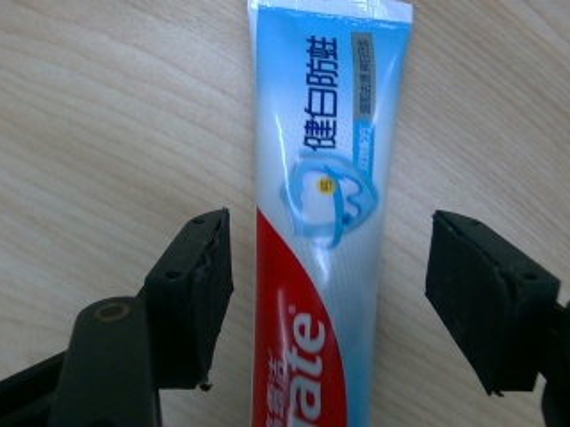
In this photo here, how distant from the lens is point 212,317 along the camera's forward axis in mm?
82

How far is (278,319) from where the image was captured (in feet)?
0.38

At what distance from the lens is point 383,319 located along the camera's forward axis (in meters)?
0.14

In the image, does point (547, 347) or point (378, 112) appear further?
point (378, 112)

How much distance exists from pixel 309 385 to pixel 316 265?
3.5 cm

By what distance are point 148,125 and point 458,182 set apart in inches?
4.60

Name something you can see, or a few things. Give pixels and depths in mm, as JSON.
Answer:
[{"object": "toothpaste tube", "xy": [325, 178], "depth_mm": 120}]

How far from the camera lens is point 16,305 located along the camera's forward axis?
144mm

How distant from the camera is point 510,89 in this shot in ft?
0.47

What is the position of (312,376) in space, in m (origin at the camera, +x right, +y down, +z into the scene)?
(0.008, 0.048, 0.114)

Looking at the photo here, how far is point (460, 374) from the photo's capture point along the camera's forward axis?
14.5 centimetres

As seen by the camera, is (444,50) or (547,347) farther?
(444,50)

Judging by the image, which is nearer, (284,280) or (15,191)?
(284,280)

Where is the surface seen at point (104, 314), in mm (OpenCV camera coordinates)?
(-31, 17, 67)

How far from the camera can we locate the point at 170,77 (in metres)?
0.14

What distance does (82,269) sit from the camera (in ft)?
0.47

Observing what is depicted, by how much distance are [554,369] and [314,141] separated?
8.4cm

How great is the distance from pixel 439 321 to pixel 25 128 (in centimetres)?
16.9
